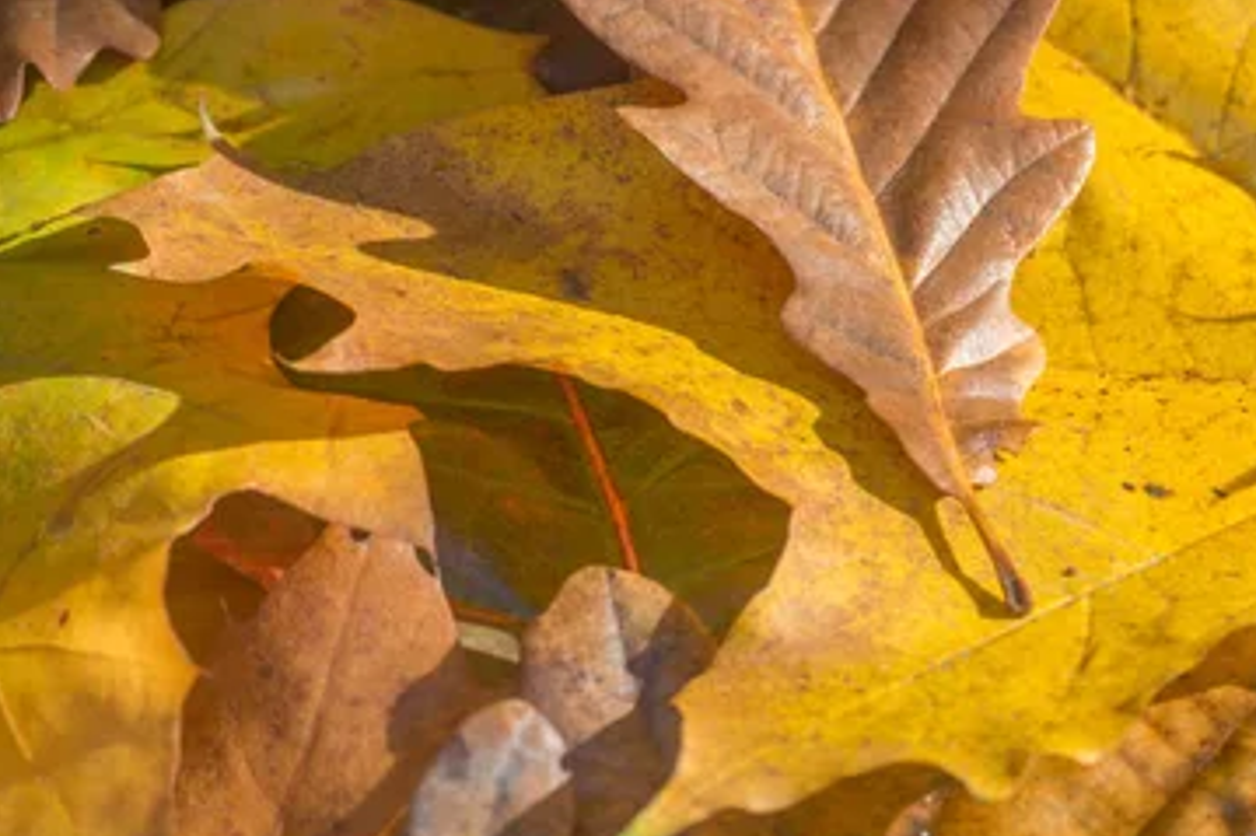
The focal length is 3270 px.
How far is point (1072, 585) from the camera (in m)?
0.363
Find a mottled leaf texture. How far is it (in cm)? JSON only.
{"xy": [844, 92], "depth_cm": 39.6}
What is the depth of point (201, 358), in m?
0.395
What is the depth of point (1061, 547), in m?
0.366
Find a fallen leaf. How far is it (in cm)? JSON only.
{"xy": [862, 508], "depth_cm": 36.8}
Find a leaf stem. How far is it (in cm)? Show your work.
Position in the image: (603, 477)
Opposite edges: (561, 376), (638, 571)
Size in pixels = √((638 - 561)² + (571 - 376)²) = 210 px
True size ≈ 2.6 cm
Depth = focal length · true size / size in pixels = 3270 · 2.6 / 210 = 40.5 cm
